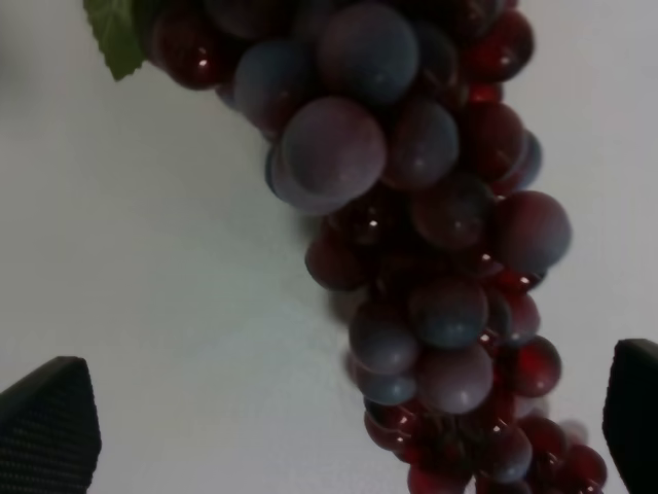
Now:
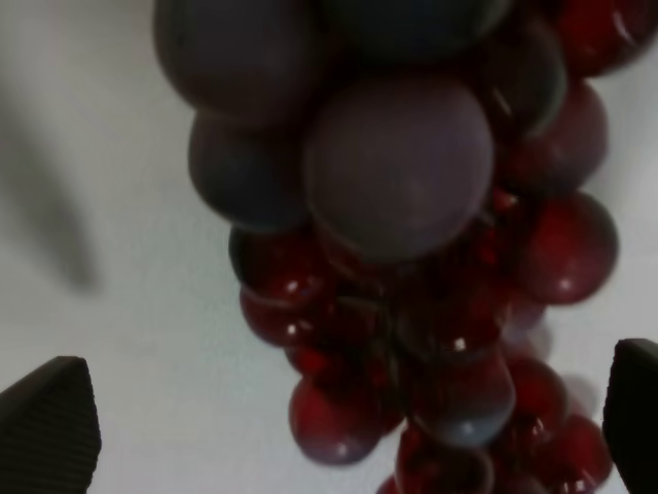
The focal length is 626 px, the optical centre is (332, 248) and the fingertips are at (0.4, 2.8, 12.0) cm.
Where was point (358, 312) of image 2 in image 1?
[434, 420]
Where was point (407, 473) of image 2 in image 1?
out of view
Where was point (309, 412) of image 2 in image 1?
[419, 482]
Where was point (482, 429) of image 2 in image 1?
[519, 469]
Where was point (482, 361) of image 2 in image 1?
[510, 434]
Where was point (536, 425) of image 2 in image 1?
[551, 458]
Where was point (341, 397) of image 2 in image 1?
[436, 471]
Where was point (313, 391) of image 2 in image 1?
[418, 472]
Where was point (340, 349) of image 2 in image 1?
[428, 443]
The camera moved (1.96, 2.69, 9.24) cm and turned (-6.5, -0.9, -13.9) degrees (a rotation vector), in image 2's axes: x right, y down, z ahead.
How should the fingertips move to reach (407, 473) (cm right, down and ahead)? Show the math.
Match in image 1: out of view, so can't triangulate
Estimated depth ≈ 11.7 cm
Right of the camera = (x - centre x) * depth / focal length = (407 - 332) * 11.7 / 626 = 1.4 cm
Down from the camera = (y - centre y) * depth / focal length = (473 - 248) * 11.7 / 626 = 4.2 cm
From the fingertips = (right, down, depth) - fingertips = (1.4, 4.2, 11.7) - (0.4, 2.8, 12.0) = (1.0, 1.4, -0.3) cm
Would the fingertips close on that exact spot? maybe
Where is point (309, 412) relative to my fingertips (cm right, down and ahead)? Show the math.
Match in image 1: (419, 482)
Lens distortion: small
With the camera's turn undone = (419, 482) rotated by (6.5, 0.9, 13.9) degrees = (377, 419)
Parallax in x = 377 - 309 = 68 px
Pixels from centre = 377 - 332 = 45 px
Depth = (focal length * move right - pixels from centre * move ahead) / parallax = (626 * 1.96 - 45 * 9.24) / 68 = (1226.96 - 415.8) / 68 = 811.16 / 68 = 11.9 cm
Right of the camera = (x - centre x) * depth / focal length = (309 - 332) * 11.9 / 626 = -0.4 cm
Down from the camera = (y - centre y) * depth / focal length = (412 - 248) * 11.9 / 626 = 3.1 cm
From the fingertips = (right, down, depth) - fingertips = (-0.4, 3.1, 11.9) - (0.4, 2.8, 12.0) = (-0.8, 0.3, -0.1) cm
Would the fingertips close on that exact spot? yes
